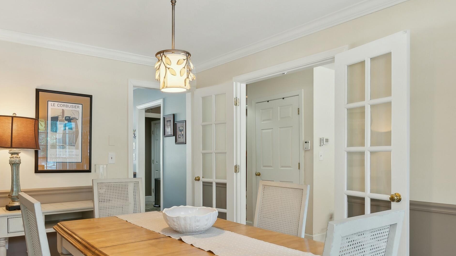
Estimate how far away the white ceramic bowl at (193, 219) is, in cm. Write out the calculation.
Edge pixels: (162, 212), (217, 215)
True size ≈ 33.9 cm
Apparent size = √((217 - 162)² + (215 - 212)²) = 55 px
Focal length ≈ 320 px
Depth = focal length × true size / apparent size = 320 × 33.9 / 55 = 197.2 cm
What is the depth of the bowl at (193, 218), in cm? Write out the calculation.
Edge pixels: (162, 215), (217, 215)
True size ≈ 33.5 cm
Apparent size = 217 - 162 = 55 px
Depth = focal length × true size / apparent size = 320 × 33.5 / 55 = 194.9 cm
